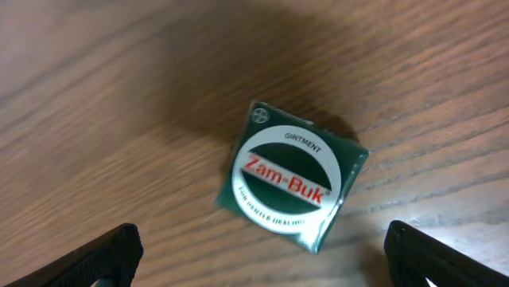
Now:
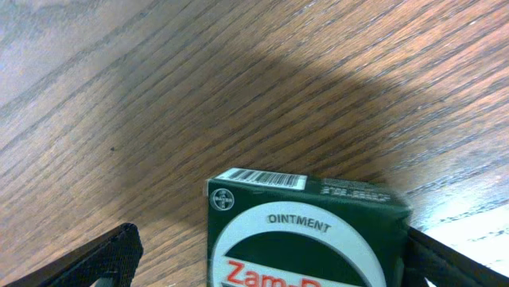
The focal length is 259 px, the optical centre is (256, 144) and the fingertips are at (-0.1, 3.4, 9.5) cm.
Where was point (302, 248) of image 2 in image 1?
[300, 158]
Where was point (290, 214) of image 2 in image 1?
[299, 136]
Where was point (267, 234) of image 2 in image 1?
[281, 144]
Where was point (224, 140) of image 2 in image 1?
[233, 93]
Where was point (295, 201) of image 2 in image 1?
[306, 129]
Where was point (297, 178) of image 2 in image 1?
[307, 120]
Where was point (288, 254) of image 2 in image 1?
[290, 162]
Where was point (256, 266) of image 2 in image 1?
[267, 162]
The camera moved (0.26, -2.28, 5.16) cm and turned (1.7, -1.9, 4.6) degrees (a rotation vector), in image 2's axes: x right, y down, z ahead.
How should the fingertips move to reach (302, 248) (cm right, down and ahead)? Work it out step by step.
Same point in image 1: (300, 158)
Lens distortion: small
Without the rotation = (300, 158) rotated by (-1.7, 1.9, -4.6) degrees = (310, 162)
Shift in y = 162 - 248 = -86 px
Pixels from centre = 162 - 144 = 18 px
Depth = (focal length * move down - pixels from centre * move ahead) / shift = (259 * (-2.28) - 18 * 5.16) / (-86) = (-590.52 - 92.88) / (-86) = -683.4 / (-86) = 7.9 cm
Right of the camera = (x - centre x) * depth / focal length = (302 - 256) * 7.9 / 259 = 1.4 cm
Down from the camera = (y - centre y) * depth / focal length = (248 - 144) * 7.9 / 259 = 3.2 cm
Offset = (right, down, depth) - fingertips = (1.4, 3.2, 7.9) - (-0.1, 3.4, 9.5) = (1.5, -0.2, -1.6) cm
If I closed now, would that point be between the fingertips? yes
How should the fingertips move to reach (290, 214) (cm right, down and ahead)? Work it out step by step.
Same point in image 1: (299, 136)
Lens distortion: small
Without the rotation = (299, 136) rotated by (-1.7, 1.9, -4.6) degrees = (307, 140)
Shift in y = 140 - 214 = -74 px
Pixels from centre = 140 - 144 = -4 px
Depth = (focal length * move down - pixels from centre * move ahead) / shift = (259 * (-2.28) - (-4) * 5.16) / (-74) = (-590.52 - (-20.64)) / (-74) = -569.88 / (-74) = 7.7 cm
Right of the camera = (x - centre x) * depth / focal length = (290 - 256) * 7.7 / 259 = 1.0 cm
Down from the camera = (y - centre y) * depth / focal length = (214 - 144) * 7.7 / 259 = 2.1 cm
Offset = (right, down, depth) - fingertips = (1.0, 2.1, 7.7) - (-0.1, 3.4, 9.5) = (1.1, -1.3, -1.8) cm
If I closed now, would that point be between the fingertips? no
